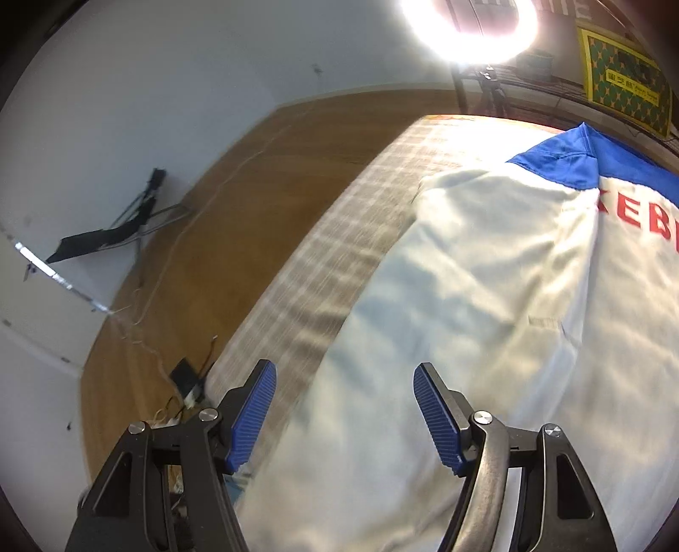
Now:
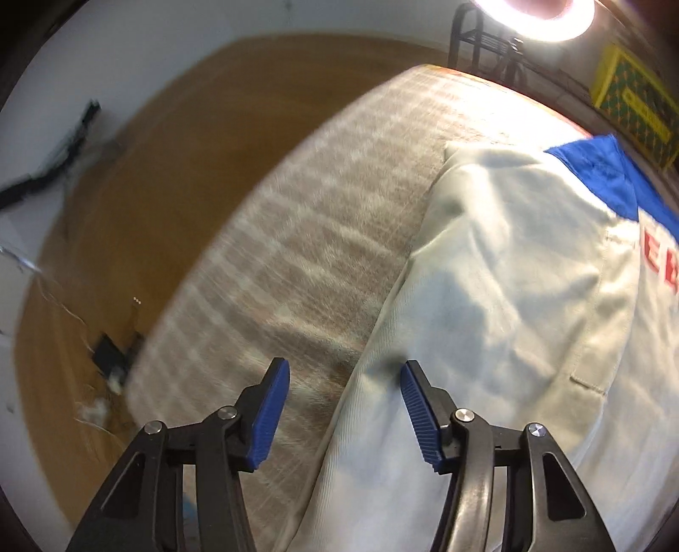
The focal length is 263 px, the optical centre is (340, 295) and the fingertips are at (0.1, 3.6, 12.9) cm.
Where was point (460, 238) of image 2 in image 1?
[411, 234]
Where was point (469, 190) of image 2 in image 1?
[424, 206]
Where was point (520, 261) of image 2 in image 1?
[474, 244]
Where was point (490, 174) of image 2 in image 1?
[447, 192]
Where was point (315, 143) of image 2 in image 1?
[345, 197]
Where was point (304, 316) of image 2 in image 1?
[338, 304]
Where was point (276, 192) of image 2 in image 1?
[321, 234]
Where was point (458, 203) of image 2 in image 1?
[415, 216]
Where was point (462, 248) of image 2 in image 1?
[413, 239]
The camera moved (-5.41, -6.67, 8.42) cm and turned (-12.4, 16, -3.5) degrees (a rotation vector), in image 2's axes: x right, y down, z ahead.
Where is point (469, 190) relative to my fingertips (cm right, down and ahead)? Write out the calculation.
Match in image 1: (424, 206)
Lens distortion: large, but it mostly cancels out here
Without the rotation = (424, 206) rotated by (12.4, -16, 3.5) degrees = (359, 147)
Disparity in x = 359 − 469 = -110 px
Pixels from centre = 359 − 340 = 19 px
Depth = (focal length × move right − pixels from centre × move ahead) ÷ disparity = (263 × (-5.41) − 19 × 8.42) ÷ (-110) = (-1422.83 − 159.98) ÷ (-110) = -1582.81 ÷ (-110) = 14.4 cm
Right of the camera ≈ 8.3 cm
Down from the camera ≈ -6.7 cm
Offset = (right, down, depth) − fingertips = (8.3, -6.7, 14.4) − (0.1, 3.6, 12.9) = (8.2, -10.3, 1.5) cm
Between the fingers? no
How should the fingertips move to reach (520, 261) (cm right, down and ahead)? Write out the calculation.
Match in image 1: (474, 244)
Lens distortion: too large to triangulate
Depth ≈ 14.5 cm
Right of the camera ≈ 12.1 cm
Down from the camera ≈ -2.3 cm
Offset = (right, down, depth) − fingertips = (12.1, -2.3, 14.5) − (0.1, 3.6, 12.9) = (12.0, -5.9, 1.6) cm
Between the fingers? no
